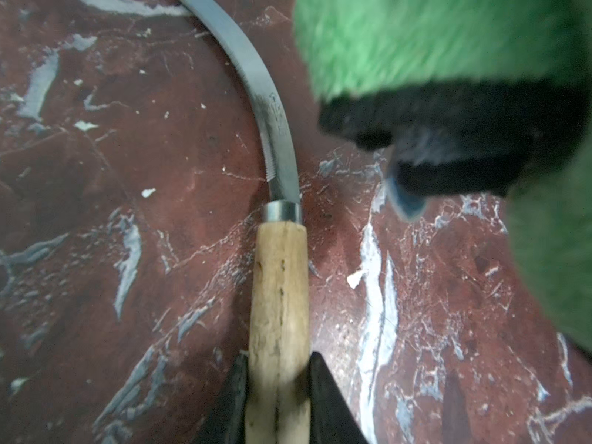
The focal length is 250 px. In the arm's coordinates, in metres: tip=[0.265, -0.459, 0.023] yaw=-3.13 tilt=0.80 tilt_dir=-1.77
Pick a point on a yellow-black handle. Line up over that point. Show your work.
Yellow-black handle: pixel (276, 417)
Where the gripper would land: (277, 362)
Error right in the image ≈ -0.004 m
Error up in the image ≈ -0.012 m
Image right, in the arm's axes = (cos(yaw), sin(yaw)) = (cos(-3.13), sin(-3.13)) = (-1.000, -0.012)
Image up, in the arm's axes = (-sin(yaw), cos(yaw)) = (0.012, -1.000)
Move = error right × image right + error up × image up = -0.004 × (-1.000, -0.012) + (-0.012) × (0.012, -1.000) = (0.004, 0.012) m
Goal = tip + move = (0.265, -0.459) + (0.004, 0.012) = (0.269, -0.447) m
Distance to move = √(0.004² + 0.012²) = 0.013 m
Lined up to begin with (within 0.02 m)? 0.013 < 0.02, so yes
